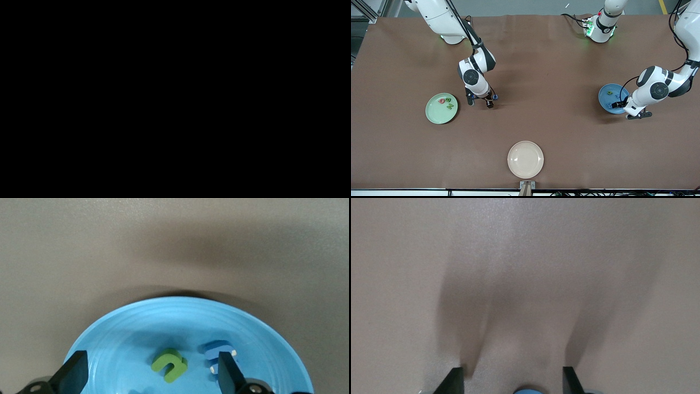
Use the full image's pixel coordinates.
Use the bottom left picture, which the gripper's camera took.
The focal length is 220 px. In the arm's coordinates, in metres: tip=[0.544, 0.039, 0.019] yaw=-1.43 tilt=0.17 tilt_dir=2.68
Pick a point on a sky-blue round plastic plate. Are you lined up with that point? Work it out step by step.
Sky-blue round plastic plate: pixel (268, 337)
Spot straight below the gripper: (157, 347)
Error right in the picture ≈ 0.084 m
Error up in the picture ≈ 0.019 m
Picture right, in the arm's axes = (cos(yaw), sin(yaw)) = (cos(-1.43), sin(-1.43)) = (0.140, -0.990)
Picture up, in the arm's axes = (-sin(yaw), cos(yaw)) = (0.990, 0.140)
Move = error right · picture right + error up · picture up = 0.084 · (0.140, -0.990) + 0.019 · (0.990, 0.140) = (0.031, -0.081) m
Target = tip + move = (0.544, 0.039) + (0.031, -0.081) = (0.575, -0.042) m
Length of the move = √(0.031² + (-0.081)²) = 0.087 m
Lined up (within 0.02 m)? 0.087 ≥ 0.02, so no
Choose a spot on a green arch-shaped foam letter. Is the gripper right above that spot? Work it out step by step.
Green arch-shaped foam letter: pixel (170, 364)
Spot straight below the gripper: (157, 347)
Error right in the picture ≈ 0.010 m
Error up in the picture ≈ -0.015 m
Picture right, in the arm's axes = (cos(yaw), sin(yaw)) = (cos(-1.43), sin(-1.43)) = (0.140, -0.990)
Picture up, in the arm's axes = (-sin(yaw), cos(yaw)) = (0.990, 0.140)
Move = error right · picture right + error up · picture up = 0.010 · (0.140, -0.990) + (-0.015) · (0.990, 0.140) = (-0.013, -0.012) m
Target = tip + move = (0.544, 0.039) + (-0.013, -0.012) = (0.531, 0.027) m
Length of the move = √((-0.013)² + (-0.012)²) = 0.018 m
Lined up (within 0.02 m)? 0.018 < 0.02, so yes
